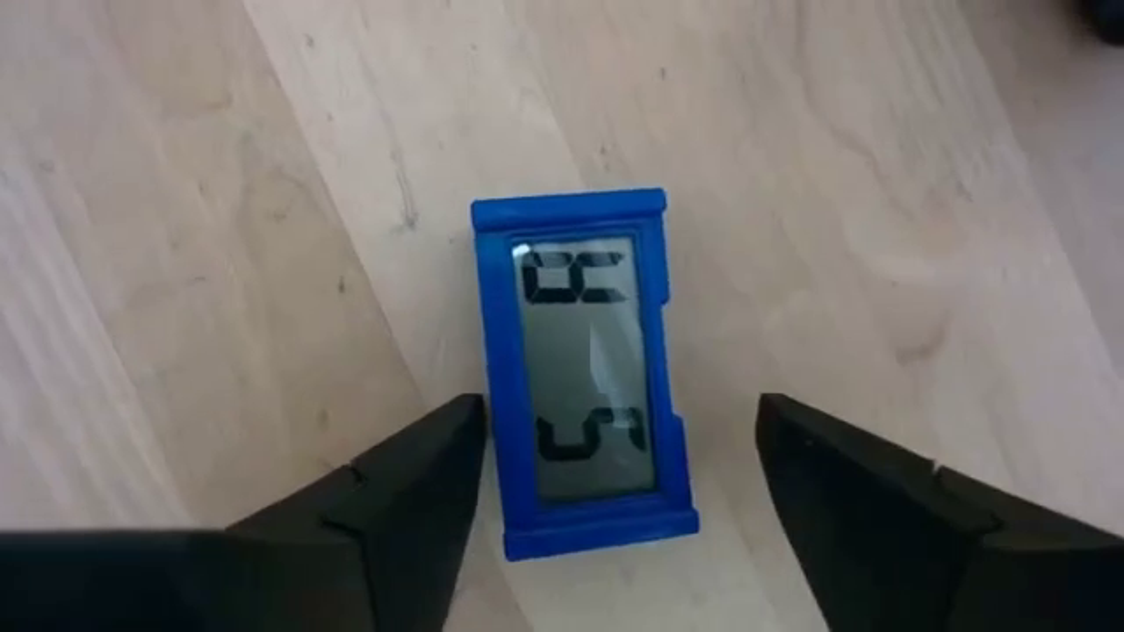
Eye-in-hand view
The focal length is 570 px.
How far away from the viewer does the grey display sit? Round it.
Answer:
9 cm.
will need to grip the grey display, how wide is it
Round it.
Answer:
2 cm.
Can you estimate how long the grey display is? Round it.
Answer:
4 cm.
